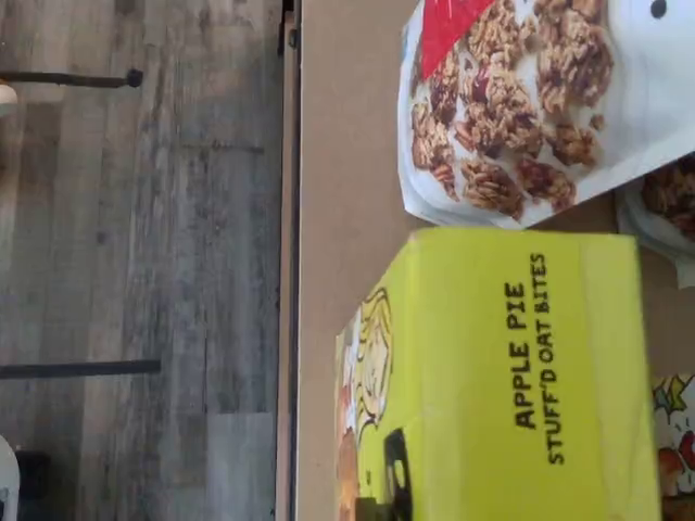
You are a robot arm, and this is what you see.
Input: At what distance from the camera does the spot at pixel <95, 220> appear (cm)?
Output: 101.3 cm
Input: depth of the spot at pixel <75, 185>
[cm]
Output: 102.3 cm
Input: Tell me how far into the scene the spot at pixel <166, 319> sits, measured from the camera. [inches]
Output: 38.9 in
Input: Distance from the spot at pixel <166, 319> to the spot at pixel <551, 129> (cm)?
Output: 86.6 cm
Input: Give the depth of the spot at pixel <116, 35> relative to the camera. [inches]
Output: 43.3 in
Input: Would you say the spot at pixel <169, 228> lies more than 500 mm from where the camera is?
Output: yes
